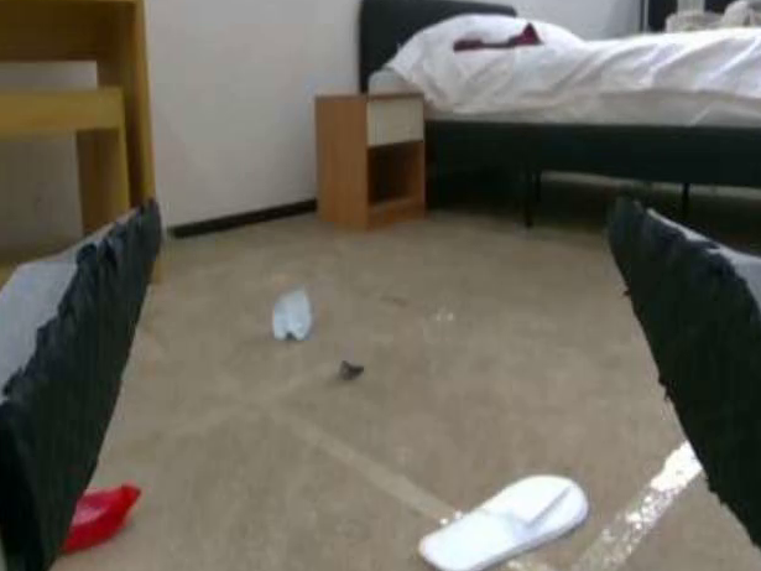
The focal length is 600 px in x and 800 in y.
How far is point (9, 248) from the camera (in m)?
2.052
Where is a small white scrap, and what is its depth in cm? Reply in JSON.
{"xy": [533, 512], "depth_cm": 83.2}
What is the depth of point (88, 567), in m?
0.780
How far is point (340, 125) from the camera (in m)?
2.542
